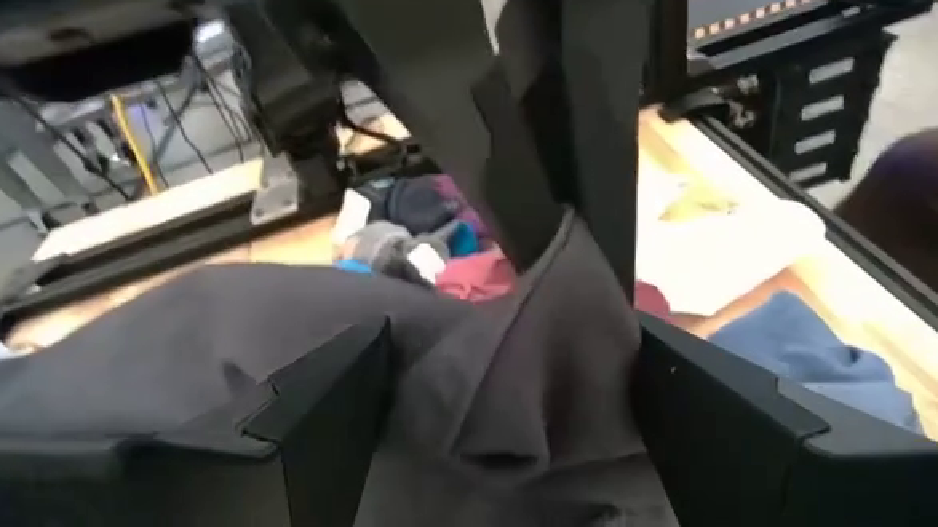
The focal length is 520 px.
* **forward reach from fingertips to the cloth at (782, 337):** 17.1 cm
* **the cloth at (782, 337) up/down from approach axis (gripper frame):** 9.9 cm down
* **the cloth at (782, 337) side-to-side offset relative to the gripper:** 17.7 cm right
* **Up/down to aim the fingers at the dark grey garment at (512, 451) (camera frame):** Down
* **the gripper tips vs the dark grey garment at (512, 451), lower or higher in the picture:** Higher
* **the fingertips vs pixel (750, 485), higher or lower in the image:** Higher
